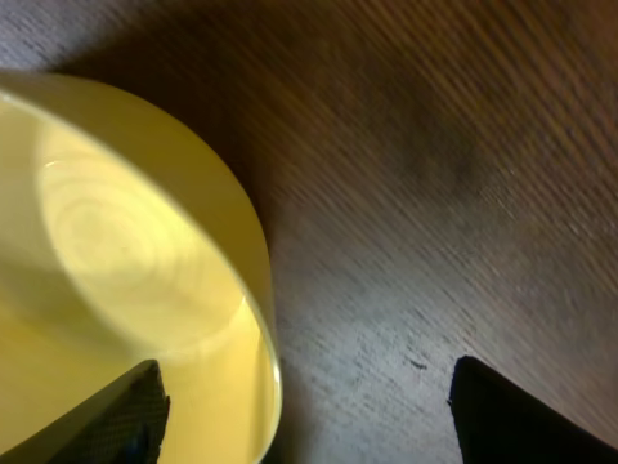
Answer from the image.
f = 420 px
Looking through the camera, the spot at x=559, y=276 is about 11.6cm away.
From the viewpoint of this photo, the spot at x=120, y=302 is 13.7cm away.
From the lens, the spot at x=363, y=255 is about 12.0cm away.
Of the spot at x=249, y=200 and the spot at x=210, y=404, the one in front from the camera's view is the spot at x=249, y=200.
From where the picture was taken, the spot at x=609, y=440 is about 14.8cm away.
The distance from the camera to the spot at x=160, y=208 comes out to 11.7cm.
